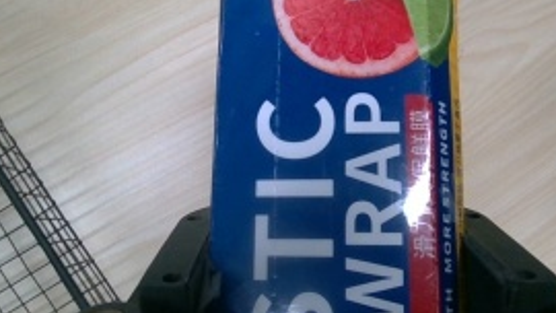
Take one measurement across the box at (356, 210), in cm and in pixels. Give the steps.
Actual size ≈ 4.5 cm
Opposite edges: (213, 210), (458, 210)
Size in pixels = 458 - 213 = 245 px
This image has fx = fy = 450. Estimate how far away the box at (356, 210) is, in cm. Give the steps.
Distance from the camera = focal length × actual size / size in pixels = 450 × 4.5 / 245 = 8.3 cm
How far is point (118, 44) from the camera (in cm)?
29.7
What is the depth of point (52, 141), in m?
0.287
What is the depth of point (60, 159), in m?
0.288
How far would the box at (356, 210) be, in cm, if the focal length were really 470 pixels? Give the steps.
Distance from the camera = focal length × actual size / size in pixels = 470 × 4.5 / 245 = 8.6 cm
